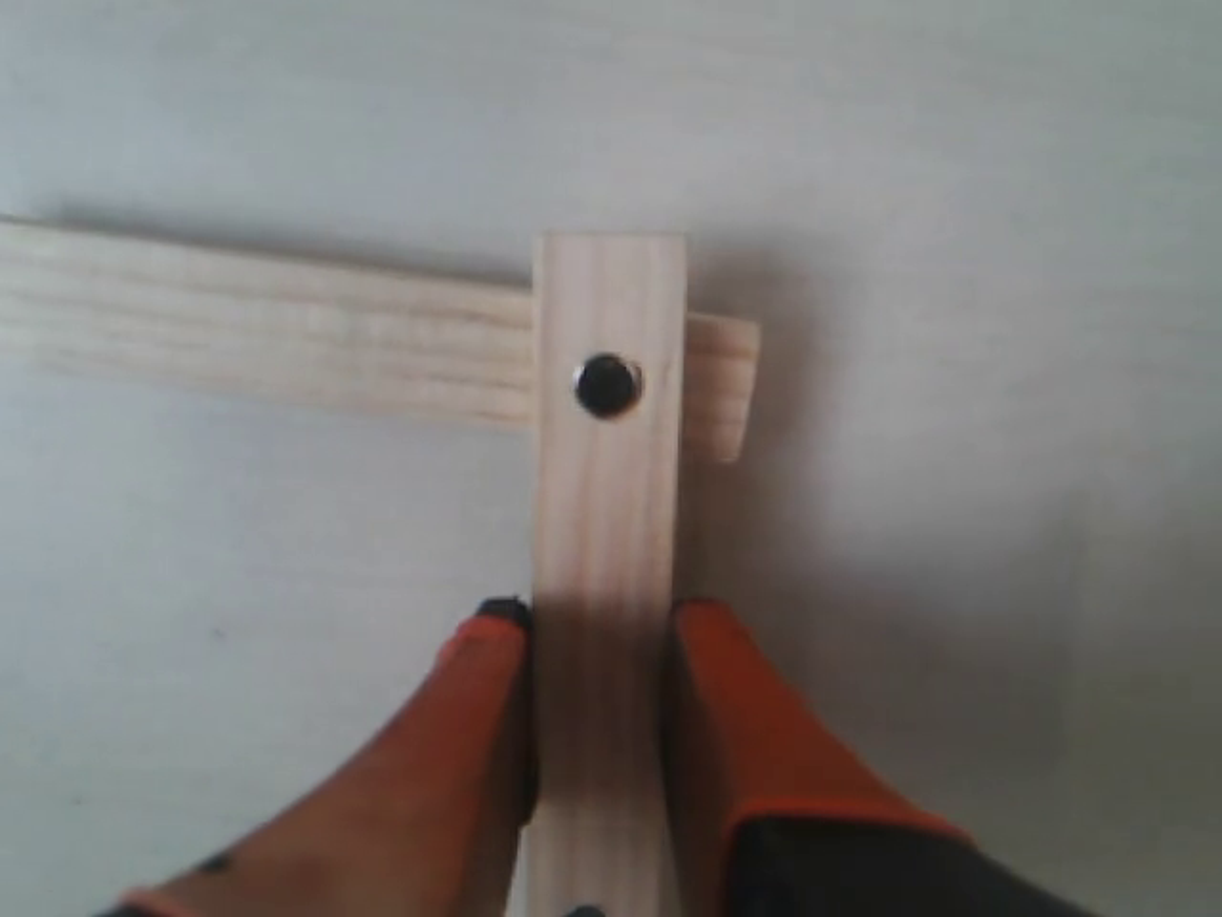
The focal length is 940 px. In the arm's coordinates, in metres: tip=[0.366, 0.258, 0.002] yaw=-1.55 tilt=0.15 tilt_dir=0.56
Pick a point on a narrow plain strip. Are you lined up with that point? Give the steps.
Narrow plain strip: pixel (270, 325)
Going straight down, the gripper lands at: (604, 669)
Offset right in the picture ≈ -0.044 m
Offset up in the picture ≈ 0.042 m
Picture right, in the arm's axes = (cos(yaw), sin(yaw)) = (cos(-1.55), sin(-1.55)) = (0.021, -1.000)
Picture up, in the arm's axes = (-sin(yaw), cos(yaw)) = (1.000, 0.021)
Move = offset right × picture right + offset up × picture up = -0.044 × (0.021, -1.000) + 0.042 × (1.000, 0.021) = (0.041, 0.045) m
Goal = tip + move = (0.366, 0.258) + (0.041, 0.045) = (0.407, 0.303) m
Length of the move = √(0.041² + 0.045²) = 0.061 m
Lined up (within 0.02 m)? 0.061 ≥ 0.02, so no
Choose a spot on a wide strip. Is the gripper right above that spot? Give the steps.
Wide strip: pixel (608, 497)
Going straight down, the gripper lands at: (604, 669)
Offset right in the picture ≈ 0.001 m
Offset up in the picture ≈ 0.026 m
Picture right, in the arm's axes = (cos(yaw), sin(yaw)) = (cos(-1.55), sin(-1.55)) = (0.021, -1.000)
Picture up, in the arm's axes = (-sin(yaw), cos(yaw)) = (1.000, 0.021)
Move = offset right × picture right + offset up × picture up = 0.001 × (0.021, -1.000) + 0.026 × (1.000, 0.021) = (0.026, 0.000) m
Goal = tip + move = (0.366, 0.258) + (0.026, 0.000) = (0.392, 0.258) m
Length of the move = √(0.026² + 0.000²) = 0.026 m
Lined up (within 0.02 m)? 0.026 ≥ 0.02, so no
